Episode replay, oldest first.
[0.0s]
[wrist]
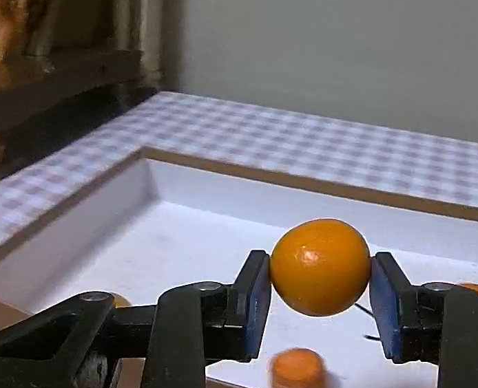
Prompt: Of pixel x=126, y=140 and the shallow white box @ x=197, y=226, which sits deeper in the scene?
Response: Pixel x=126, y=140.

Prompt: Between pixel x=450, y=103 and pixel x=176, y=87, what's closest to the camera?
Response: Pixel x=450, y=103.

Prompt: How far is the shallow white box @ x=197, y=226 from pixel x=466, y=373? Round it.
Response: Roughly 33 cm.

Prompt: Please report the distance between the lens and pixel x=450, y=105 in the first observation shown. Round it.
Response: Roughly 62 cm.

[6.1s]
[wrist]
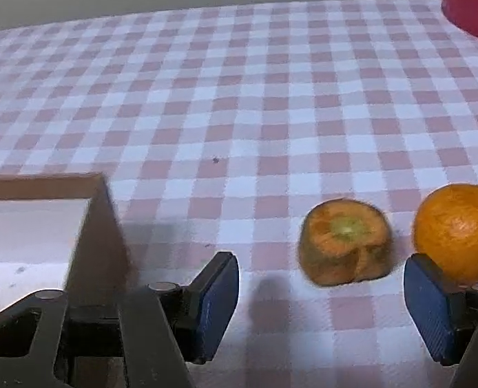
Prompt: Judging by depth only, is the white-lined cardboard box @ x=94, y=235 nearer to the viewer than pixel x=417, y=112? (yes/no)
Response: Yes.

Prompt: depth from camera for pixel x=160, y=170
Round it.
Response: Roughly 25 cm.

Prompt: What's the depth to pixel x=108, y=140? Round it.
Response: Roughly 28 cm.

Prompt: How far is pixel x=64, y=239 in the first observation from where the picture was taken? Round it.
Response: Roughly 33 cm.

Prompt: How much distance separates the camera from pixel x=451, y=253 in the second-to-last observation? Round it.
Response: Roughly 35 cm.

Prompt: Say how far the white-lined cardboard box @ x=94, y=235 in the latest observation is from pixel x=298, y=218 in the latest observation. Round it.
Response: Roughly 9 cm.

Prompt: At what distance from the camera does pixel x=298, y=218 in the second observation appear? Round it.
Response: Roughly 22 cm.

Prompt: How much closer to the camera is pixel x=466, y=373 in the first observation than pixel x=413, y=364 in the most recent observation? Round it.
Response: 8 cm.

